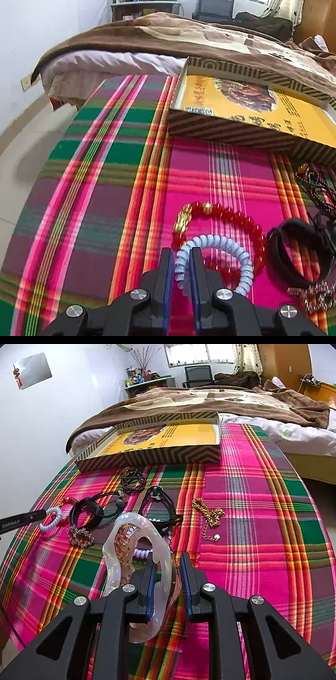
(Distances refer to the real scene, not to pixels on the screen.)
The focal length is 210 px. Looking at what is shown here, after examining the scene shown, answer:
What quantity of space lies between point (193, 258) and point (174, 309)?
0.048 m

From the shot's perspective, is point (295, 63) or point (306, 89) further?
point (295, 63)

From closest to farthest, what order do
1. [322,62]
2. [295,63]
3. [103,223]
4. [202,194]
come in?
[103,223], [202,194], [295,63], [322,62]

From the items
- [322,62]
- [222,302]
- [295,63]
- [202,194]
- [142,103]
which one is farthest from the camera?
[322,62]

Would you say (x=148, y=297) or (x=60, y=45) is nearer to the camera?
(x=148, y=297)

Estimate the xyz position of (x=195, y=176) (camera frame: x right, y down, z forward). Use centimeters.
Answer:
(2.6, 0.8, 20.0)

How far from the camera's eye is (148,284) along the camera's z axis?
0.083m

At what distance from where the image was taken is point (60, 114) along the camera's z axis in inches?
49.40

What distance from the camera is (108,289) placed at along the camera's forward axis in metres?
0.123

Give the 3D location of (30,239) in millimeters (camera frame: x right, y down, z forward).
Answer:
(-121, 56, 145)

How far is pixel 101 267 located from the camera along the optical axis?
0.134 metres

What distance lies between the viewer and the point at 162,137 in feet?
0.788

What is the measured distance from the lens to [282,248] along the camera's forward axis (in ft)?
0.432

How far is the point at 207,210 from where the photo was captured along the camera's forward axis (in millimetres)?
166

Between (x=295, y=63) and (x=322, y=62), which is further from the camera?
(x=322, y=62)

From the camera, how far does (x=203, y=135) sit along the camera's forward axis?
23.6cm

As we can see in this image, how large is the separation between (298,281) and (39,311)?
0.195 metres

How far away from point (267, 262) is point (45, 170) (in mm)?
233

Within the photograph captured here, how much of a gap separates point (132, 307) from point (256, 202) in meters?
0.154

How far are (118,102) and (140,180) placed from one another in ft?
0.532

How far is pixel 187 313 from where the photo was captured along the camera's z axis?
0.113 metres

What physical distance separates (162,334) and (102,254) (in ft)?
0.319

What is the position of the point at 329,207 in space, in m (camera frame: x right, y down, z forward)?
(0.172, 0.036, 0.172)
